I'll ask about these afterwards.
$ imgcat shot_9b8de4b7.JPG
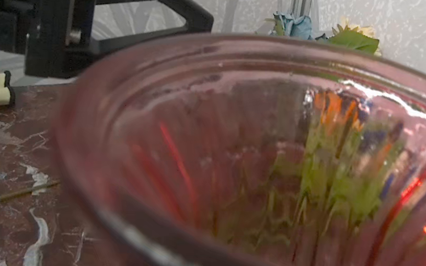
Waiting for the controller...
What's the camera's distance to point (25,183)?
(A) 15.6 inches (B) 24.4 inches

A

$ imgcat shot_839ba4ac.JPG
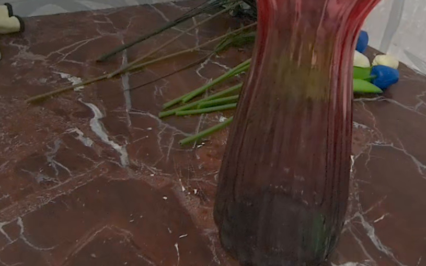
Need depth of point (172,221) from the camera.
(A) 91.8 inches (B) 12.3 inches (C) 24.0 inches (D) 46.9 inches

B

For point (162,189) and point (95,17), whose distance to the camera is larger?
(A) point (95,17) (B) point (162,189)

A

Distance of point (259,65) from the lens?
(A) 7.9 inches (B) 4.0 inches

A

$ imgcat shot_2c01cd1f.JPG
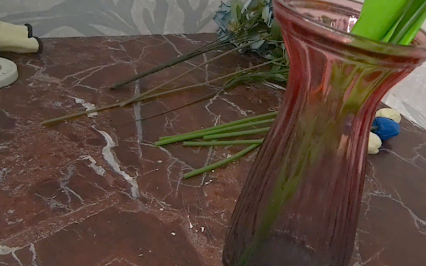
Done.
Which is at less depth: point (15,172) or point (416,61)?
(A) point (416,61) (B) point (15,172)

A

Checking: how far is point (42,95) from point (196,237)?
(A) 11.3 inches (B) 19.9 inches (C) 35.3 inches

A

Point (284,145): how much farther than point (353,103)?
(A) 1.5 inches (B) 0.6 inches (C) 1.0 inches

A

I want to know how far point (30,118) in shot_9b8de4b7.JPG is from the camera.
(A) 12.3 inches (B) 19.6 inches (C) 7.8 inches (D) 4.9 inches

B

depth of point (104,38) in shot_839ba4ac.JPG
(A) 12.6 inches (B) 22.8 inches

B

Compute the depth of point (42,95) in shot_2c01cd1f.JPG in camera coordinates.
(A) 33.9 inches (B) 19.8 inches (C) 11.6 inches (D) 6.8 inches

B

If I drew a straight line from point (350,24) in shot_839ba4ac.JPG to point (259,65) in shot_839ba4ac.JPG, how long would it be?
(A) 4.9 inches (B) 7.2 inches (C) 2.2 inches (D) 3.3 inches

C

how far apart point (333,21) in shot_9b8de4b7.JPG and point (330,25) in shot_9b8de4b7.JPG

0.3 inches

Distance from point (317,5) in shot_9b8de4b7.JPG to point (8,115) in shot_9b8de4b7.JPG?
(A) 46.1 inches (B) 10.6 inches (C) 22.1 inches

C

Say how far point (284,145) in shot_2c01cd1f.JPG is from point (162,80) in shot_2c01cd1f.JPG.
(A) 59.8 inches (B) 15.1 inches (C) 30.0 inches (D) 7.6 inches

B

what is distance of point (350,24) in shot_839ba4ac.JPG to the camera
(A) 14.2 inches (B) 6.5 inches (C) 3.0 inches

B

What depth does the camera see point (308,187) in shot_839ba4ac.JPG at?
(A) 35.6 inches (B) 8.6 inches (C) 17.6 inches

B

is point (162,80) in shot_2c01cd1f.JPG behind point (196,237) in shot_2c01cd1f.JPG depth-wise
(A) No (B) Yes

B

